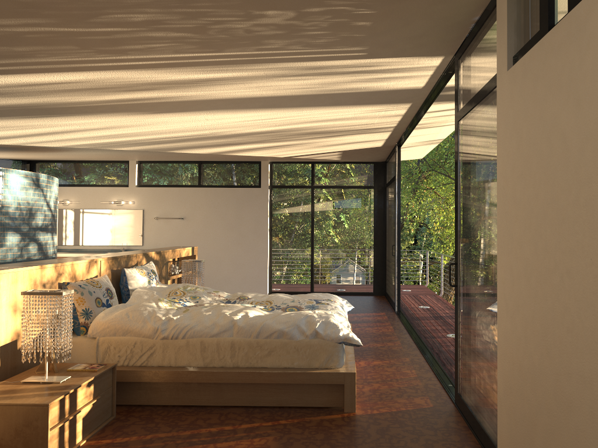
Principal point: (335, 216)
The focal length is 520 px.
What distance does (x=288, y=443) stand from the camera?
2.95 m

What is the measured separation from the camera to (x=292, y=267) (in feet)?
31.4

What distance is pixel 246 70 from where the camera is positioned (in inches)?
132

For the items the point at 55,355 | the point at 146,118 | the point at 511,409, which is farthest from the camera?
the point at 146,118

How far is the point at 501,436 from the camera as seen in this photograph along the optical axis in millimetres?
2488

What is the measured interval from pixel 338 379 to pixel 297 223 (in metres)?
6.26

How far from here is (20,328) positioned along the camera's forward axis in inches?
127

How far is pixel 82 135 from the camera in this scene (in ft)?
14.3

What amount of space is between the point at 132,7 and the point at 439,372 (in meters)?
3.56

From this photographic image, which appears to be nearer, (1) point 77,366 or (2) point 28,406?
(2) point 28,406

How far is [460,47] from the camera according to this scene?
11.5 ft

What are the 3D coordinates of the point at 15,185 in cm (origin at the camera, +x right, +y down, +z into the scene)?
(-278, -27, 448)

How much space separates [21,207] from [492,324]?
13.4 feet

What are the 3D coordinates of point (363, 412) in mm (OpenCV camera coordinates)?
(189, 1316, 3454)

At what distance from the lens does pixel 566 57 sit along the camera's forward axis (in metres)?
1.79

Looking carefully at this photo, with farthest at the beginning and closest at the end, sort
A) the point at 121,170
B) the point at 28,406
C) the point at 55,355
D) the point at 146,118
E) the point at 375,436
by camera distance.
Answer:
the point at 121,170, the point at 146,118, the point at 55,355, the point at 375,436, the point at 28,406

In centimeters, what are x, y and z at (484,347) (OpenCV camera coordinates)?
(84, 74, 290)

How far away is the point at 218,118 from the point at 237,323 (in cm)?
185

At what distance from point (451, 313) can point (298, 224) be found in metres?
3.42

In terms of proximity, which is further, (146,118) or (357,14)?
(146,118)

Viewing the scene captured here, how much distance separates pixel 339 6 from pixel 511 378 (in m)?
1.97

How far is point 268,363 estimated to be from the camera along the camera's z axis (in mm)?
3554

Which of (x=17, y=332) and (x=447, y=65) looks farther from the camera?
(x=447, y=65)
